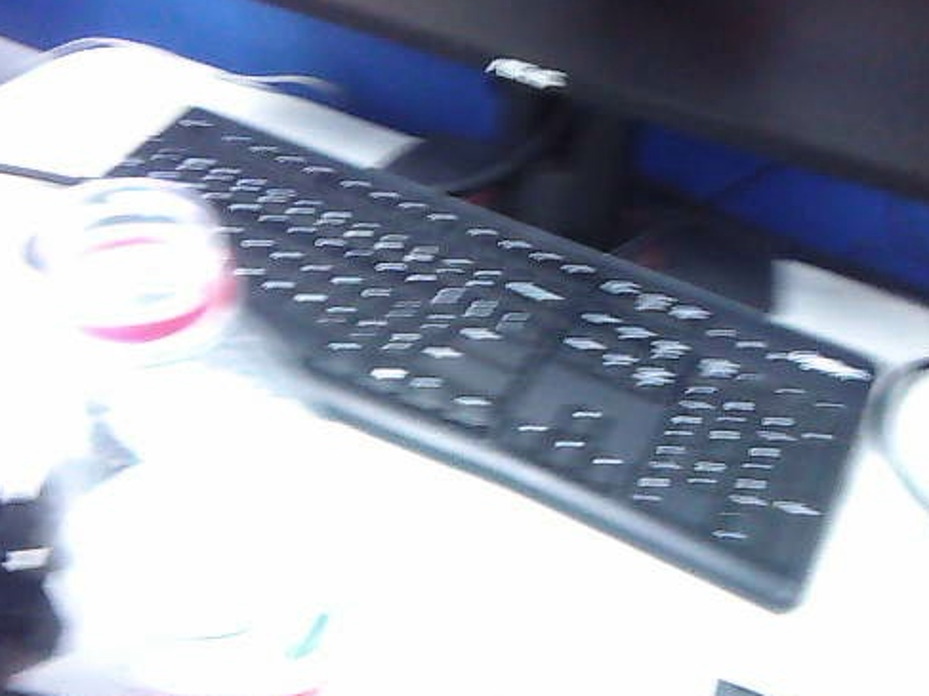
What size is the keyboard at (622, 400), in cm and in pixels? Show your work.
Real span: about 33.7 cm
Opposite edges: (229, 236), (838, 491)
Apparent span = sqrt((838 - 229)^2 + (491 - 236)^2) = 660 px
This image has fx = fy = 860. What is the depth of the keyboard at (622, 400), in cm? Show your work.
Depth = focal length * real span / apparent span = 860 * 33.7 / 660 = 43.9 cm
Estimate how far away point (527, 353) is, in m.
0.428
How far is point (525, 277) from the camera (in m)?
0.460
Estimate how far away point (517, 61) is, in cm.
39.2
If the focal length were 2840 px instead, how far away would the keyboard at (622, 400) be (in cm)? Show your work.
Depth = focal length * real span / apparent span = 2840 * 33.7 / 660 = 145.0 cm
